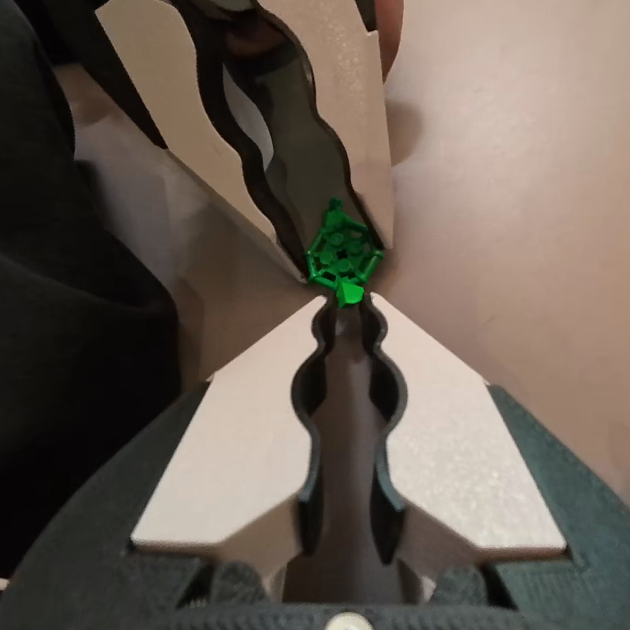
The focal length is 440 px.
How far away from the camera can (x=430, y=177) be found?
16.9 centimetres

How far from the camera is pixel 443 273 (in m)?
0.155

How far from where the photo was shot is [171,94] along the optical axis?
14.4 cm

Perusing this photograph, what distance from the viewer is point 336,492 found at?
0.143m

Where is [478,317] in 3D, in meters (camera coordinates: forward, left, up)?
(0.145, -0.056, -0.001)

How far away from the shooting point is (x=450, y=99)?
177mm

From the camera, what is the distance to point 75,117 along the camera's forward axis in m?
0.267

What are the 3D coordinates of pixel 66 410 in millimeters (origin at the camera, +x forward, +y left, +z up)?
(130, 69, -28)

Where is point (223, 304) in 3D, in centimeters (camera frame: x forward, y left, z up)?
(18.7, 3.6, 0.3)

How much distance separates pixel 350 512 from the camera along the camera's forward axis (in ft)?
0.457

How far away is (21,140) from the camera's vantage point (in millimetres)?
155

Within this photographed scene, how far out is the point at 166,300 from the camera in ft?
0.584
